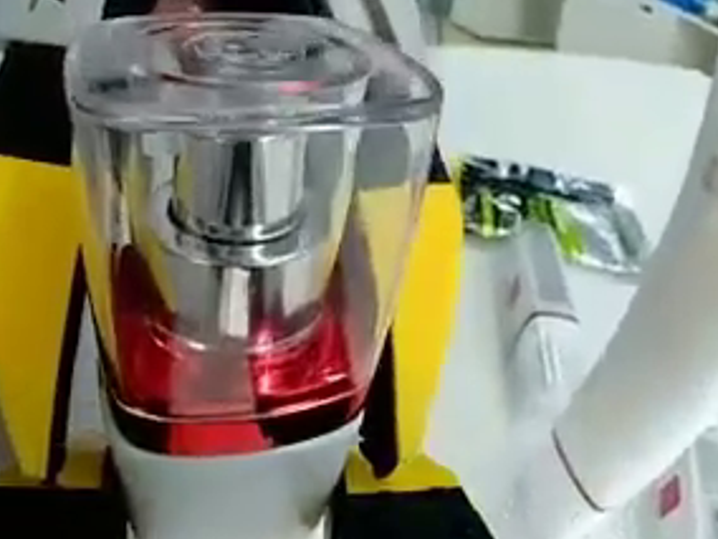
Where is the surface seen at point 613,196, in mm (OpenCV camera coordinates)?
(212, -52, 403)

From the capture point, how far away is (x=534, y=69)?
0.681 meters

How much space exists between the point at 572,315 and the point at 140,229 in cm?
23.5

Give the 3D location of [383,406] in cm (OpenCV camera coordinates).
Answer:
(0.5, 2.5, 9.6)

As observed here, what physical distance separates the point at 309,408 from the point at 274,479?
0.014 meters

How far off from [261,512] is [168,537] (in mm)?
17

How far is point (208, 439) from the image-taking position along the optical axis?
7.0cm

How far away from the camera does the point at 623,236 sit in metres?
0.362

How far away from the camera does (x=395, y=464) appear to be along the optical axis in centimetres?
9.7

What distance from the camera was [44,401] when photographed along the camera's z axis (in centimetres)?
7.8

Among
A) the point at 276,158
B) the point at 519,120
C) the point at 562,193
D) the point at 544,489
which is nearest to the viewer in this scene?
the point at 276,158

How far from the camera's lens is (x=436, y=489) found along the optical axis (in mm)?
92

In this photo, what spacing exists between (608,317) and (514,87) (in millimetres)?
386

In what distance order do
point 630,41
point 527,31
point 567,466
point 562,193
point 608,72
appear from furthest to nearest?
1. point 527,31
2. point 630,41
3. point 608,72
4. point 562,193
5. point 567,466

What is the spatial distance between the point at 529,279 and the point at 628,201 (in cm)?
19.9

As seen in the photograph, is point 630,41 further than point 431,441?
Yes

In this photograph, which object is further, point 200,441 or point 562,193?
point 562,193

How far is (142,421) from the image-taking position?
0.068 meters

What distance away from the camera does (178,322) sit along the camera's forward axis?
0.206ft

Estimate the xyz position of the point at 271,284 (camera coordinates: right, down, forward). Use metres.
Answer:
(-0.010, 0.002, 0.063)

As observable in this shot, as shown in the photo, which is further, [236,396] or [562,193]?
[562,193]

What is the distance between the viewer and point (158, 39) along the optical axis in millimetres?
62

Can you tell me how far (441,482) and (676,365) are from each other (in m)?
0.087
